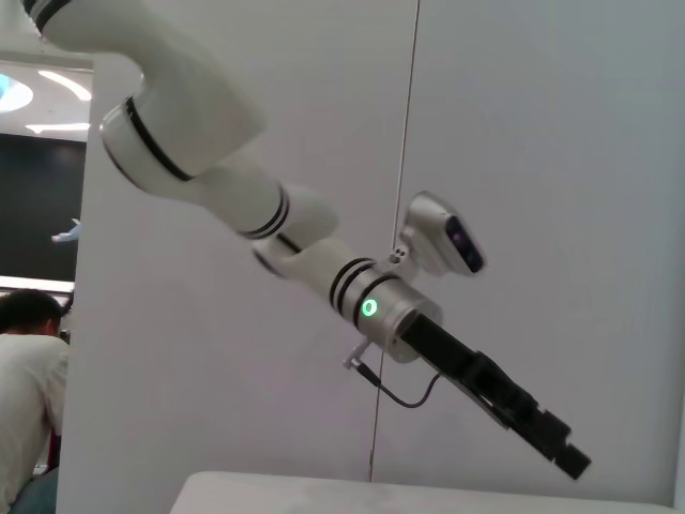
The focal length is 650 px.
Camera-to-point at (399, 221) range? It's about 75.3 centimeters away.
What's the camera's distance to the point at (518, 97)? Looks like 75.2 centimeters.
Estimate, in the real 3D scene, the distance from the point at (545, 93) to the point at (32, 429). Around 147.0 centimeters, point to point.
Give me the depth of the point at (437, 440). 77.1 centimeters.
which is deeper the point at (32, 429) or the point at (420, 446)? That would be the point at (32, 429).
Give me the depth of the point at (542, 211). About 76.0 centimeters.
